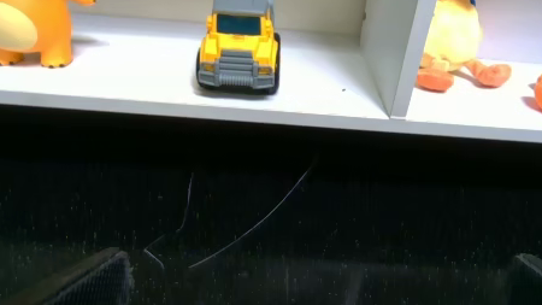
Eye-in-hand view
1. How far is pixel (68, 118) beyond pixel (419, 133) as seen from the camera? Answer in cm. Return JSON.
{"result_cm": 13.0}
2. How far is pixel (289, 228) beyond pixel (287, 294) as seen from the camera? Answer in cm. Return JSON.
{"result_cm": 5.4}
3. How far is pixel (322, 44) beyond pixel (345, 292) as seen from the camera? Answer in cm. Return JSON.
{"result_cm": 15.2}
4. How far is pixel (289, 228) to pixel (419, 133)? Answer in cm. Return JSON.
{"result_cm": 13.2}
